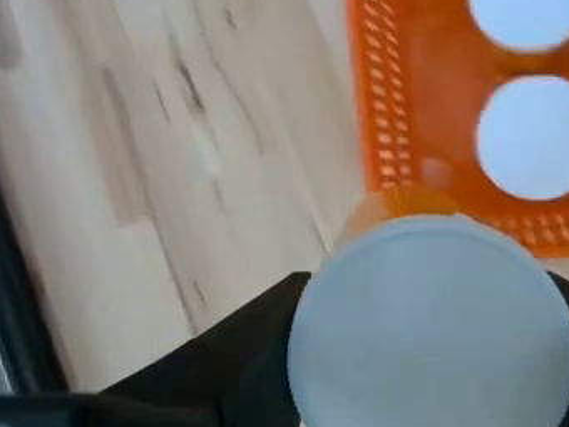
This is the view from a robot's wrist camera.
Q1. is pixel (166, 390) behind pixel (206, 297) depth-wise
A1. No.

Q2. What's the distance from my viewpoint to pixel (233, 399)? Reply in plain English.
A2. Maybe 2.6 inches.

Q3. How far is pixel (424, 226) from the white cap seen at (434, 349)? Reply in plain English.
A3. ~0.8 inches

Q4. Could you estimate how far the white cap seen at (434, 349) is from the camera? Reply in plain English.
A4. About 3.3 inches from the camera.

